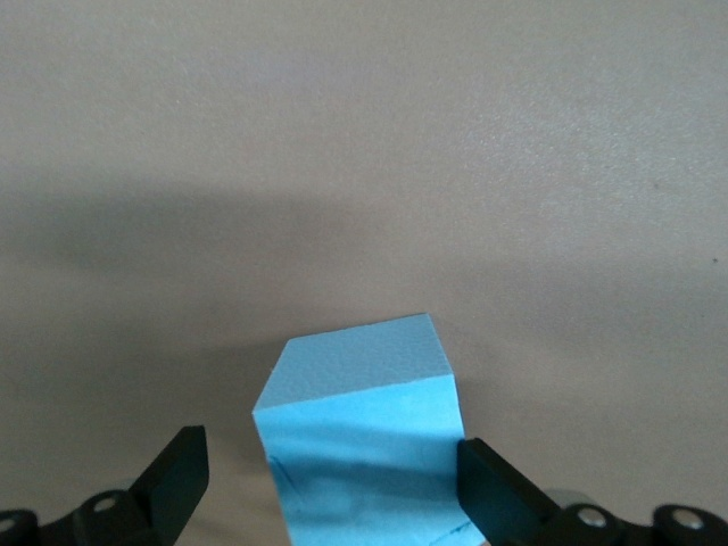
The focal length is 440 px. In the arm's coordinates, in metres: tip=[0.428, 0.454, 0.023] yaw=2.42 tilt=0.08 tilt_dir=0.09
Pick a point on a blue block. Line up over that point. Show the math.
Blue block: pixel (364, 443)
Going straight down, the gripper lands at: (337, 435)
Offset right in the picture ≈ 0.012 m
Offset up in the picture ≈ 0.015 m
Picture right, in the arm's axes = (cos(yaw), sin(yaw)) = (cos(2.42), sin(2.42)) = (-0.751, 0.661)
Picture up, in the arm's axes = (-sin(yaw), cos(yaw)) = (-0.661, -0.751)
Move = offset right × picture right + offset up × picture up = 0.012 × (-0.751, 0.661) + 0.015 × (-0.661, -0.751) = (-0.019, -0.003) m
Goal = tip + move = (0.428, 0.454) + (-0.019, -0.003) = (0.409, 0.451) m
Distance to move = √((-0.019)² + (-0.003)²) = 0.019 m
Lined up before moving (within 0.02 m)? 0.019 < 0.02, so yes
